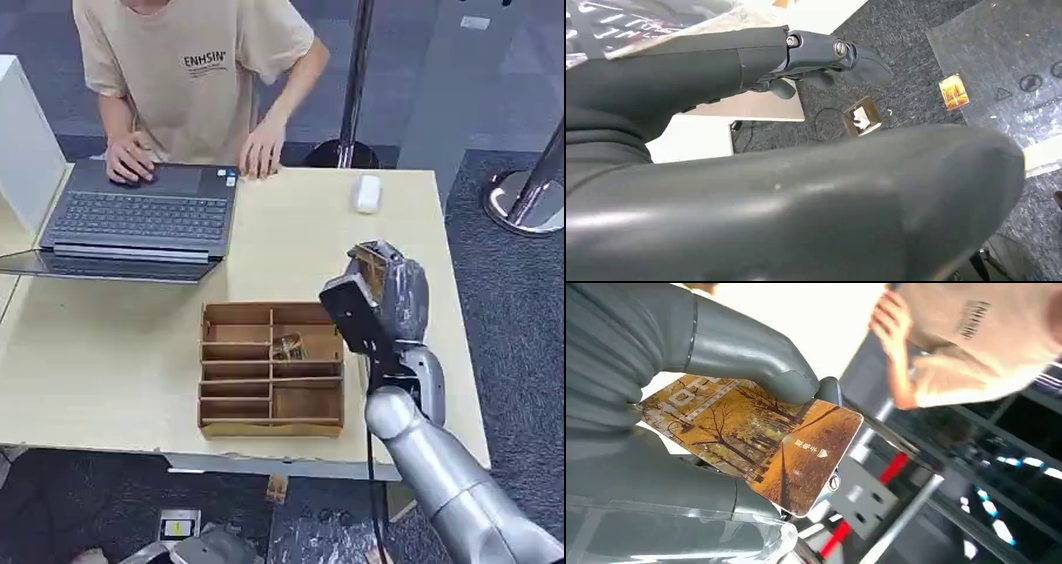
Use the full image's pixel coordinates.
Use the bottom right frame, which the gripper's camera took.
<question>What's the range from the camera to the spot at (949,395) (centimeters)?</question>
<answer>~65.2 cm.</answer>
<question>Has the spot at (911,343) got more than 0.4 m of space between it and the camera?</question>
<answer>Yes.</answer>
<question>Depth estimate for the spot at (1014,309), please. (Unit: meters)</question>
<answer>~0.566 m.</answer>
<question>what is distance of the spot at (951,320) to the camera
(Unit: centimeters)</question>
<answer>~63.1 cm.</answer>
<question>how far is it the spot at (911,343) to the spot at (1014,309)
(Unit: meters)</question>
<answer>~0.238 m.</answer>
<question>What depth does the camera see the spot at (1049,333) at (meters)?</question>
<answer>~0.538 m.</answer>
